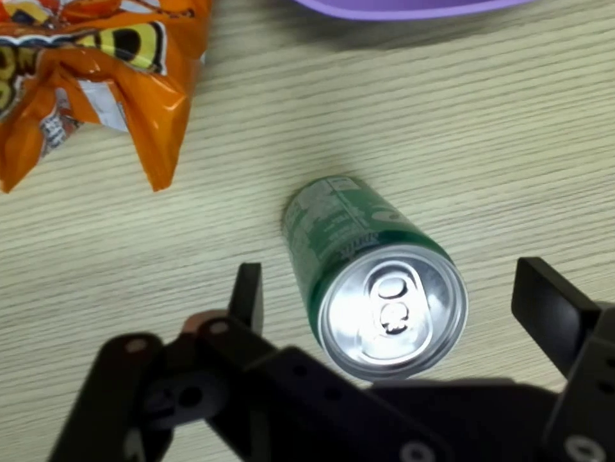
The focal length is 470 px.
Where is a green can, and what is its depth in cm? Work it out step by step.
Location: (341, 231)
Endpoints: (301, 296), (446, 252)
Size in the image = √((446 − 301)² + (296 − 252)²) = 152 px
Physical size ≈ 5.3 cm
Distance = focal length × physical size / size in the image = 470 × 5.3 / 152 = 16.4 cm
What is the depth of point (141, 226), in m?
0.243
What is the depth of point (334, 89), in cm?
23.5
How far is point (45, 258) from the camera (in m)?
0.241
